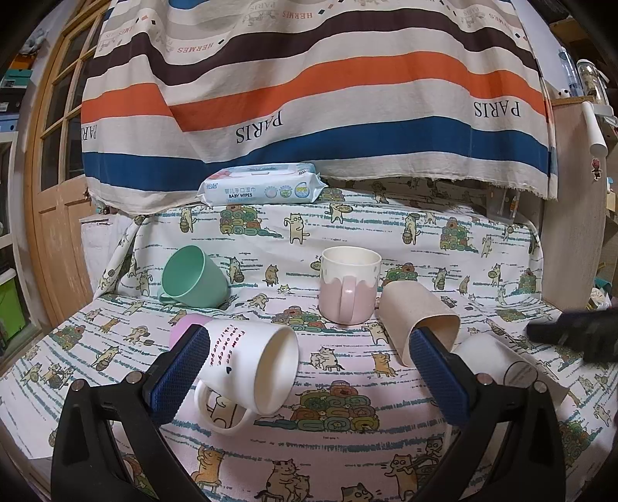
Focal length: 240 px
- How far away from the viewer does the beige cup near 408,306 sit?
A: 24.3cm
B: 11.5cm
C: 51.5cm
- A
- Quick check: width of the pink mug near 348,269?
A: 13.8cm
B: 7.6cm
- B
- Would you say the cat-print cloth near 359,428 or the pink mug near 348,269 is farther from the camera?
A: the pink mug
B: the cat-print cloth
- A
